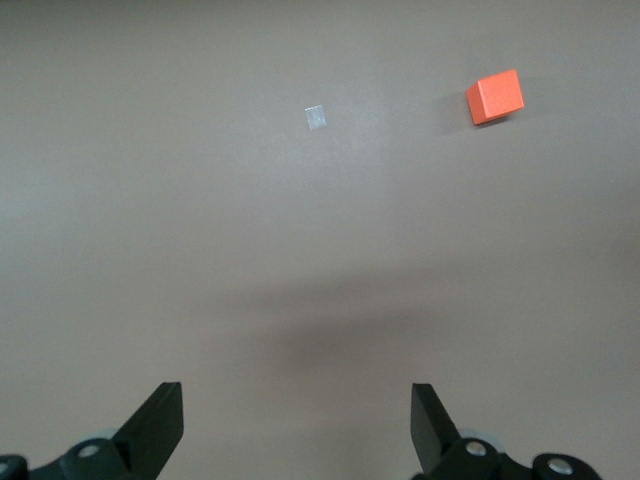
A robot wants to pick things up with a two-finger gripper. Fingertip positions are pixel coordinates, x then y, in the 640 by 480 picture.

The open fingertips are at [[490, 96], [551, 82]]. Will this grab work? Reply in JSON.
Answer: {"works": false, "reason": "finger_hits_object"}

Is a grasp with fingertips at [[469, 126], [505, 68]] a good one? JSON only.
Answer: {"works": true}

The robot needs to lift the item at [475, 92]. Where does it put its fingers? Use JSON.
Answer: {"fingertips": [[484, 74], [497, 126]]}

